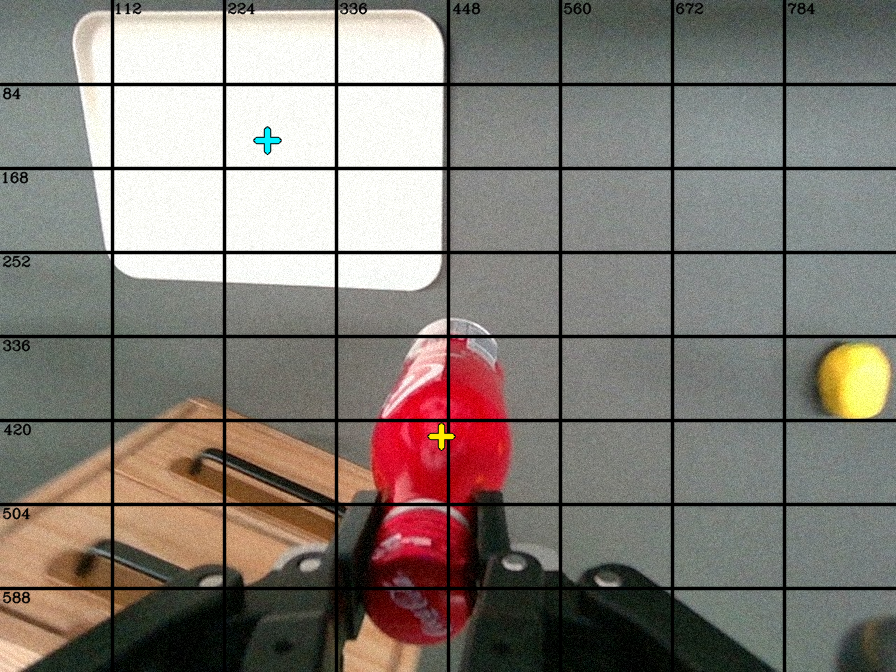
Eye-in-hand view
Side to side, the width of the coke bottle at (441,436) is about 3.9 centimetres.
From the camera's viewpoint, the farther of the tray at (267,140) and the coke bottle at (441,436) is the tray.
